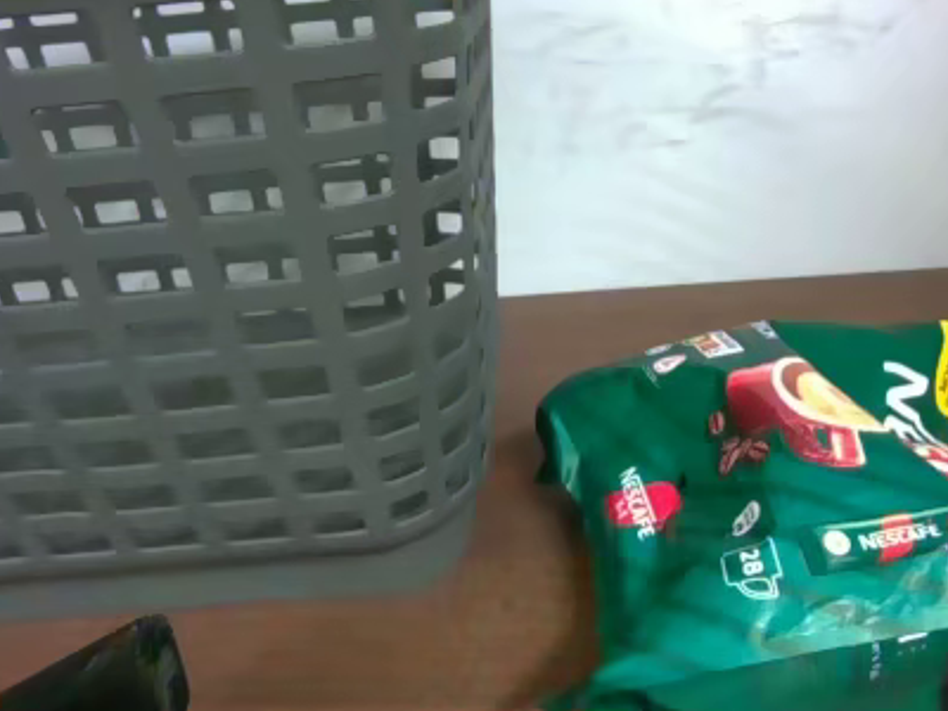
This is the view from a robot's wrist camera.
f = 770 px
Is the green Nescafe bag @ 854,553 within 4.6 cm of the gripper's line of approach? Answer: No
Question for the scene: gripper goes 20 cm ahead in its facing direction — is the green Nescafe bag @ 854,553 still beyond it? Answer: No
